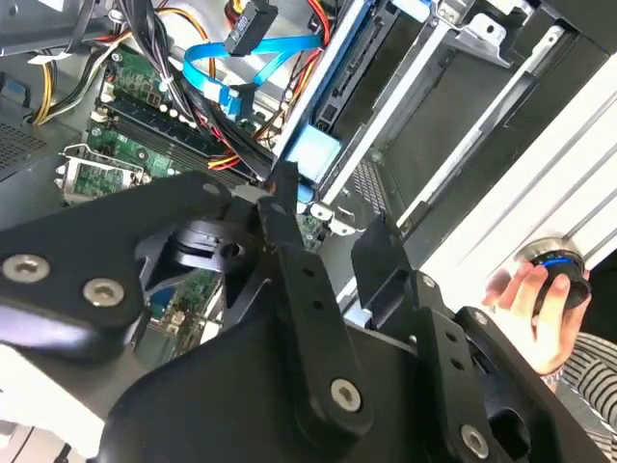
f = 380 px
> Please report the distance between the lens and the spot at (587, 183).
38 cm
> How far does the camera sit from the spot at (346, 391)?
6 cm
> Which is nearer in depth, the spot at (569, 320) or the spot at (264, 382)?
the spot at (264, 382)
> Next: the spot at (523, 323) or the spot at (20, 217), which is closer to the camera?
the spot at (20, 217)
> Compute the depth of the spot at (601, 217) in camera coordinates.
40 cm
